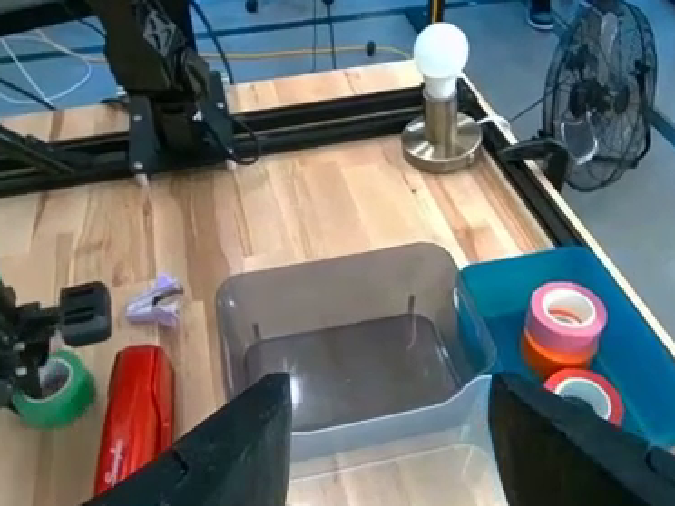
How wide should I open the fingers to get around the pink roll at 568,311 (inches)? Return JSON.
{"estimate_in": 2.3}
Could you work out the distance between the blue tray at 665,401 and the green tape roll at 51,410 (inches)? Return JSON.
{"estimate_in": 18.9}
